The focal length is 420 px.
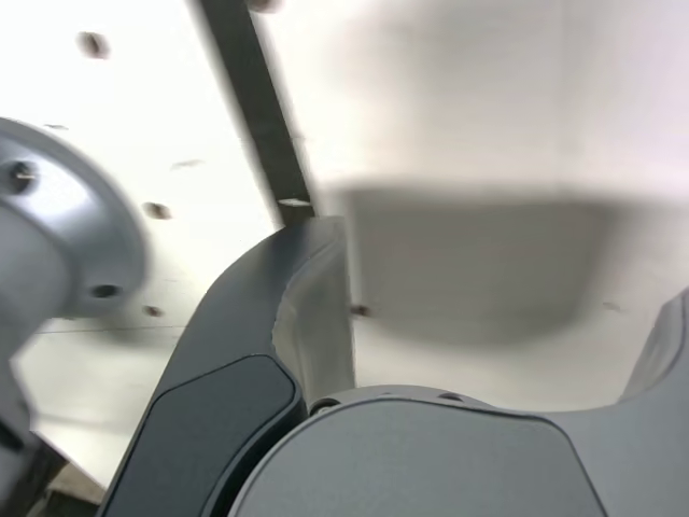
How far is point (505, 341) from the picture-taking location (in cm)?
20.3

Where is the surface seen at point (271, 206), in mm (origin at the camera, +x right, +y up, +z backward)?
(-29, 22, -173)

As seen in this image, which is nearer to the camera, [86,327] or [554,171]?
[554,171]

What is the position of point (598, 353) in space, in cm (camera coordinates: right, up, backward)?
(12.3, -4.5, -19.9)

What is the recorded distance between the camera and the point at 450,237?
6.70 inches

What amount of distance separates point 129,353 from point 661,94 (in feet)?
0.94

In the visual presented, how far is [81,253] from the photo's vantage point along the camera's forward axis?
182mm

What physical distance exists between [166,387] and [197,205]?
0.12m

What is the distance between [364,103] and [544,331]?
0.437 ft

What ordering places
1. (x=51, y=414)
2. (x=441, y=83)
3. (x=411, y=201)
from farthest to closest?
(x=51, y=414), (x=411, y=201), (x=441, y=83)

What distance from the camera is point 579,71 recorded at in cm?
12.6

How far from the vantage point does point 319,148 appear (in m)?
0.15

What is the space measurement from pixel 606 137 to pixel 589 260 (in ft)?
0.17

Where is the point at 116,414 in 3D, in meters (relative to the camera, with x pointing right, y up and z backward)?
(-0.168, -0.116, -0.312)

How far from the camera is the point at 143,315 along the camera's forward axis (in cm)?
23.2

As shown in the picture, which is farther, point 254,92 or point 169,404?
point 254,92

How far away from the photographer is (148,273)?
8.25 inches

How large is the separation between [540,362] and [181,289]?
0.18 meters

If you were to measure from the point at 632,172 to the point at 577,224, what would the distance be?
0.081 feet

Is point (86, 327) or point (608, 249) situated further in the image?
point (86, 327)

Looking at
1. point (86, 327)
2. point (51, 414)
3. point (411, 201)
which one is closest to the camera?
point (411, 201)

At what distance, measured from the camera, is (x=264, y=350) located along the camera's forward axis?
0.07 m

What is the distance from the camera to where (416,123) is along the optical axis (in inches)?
5.65
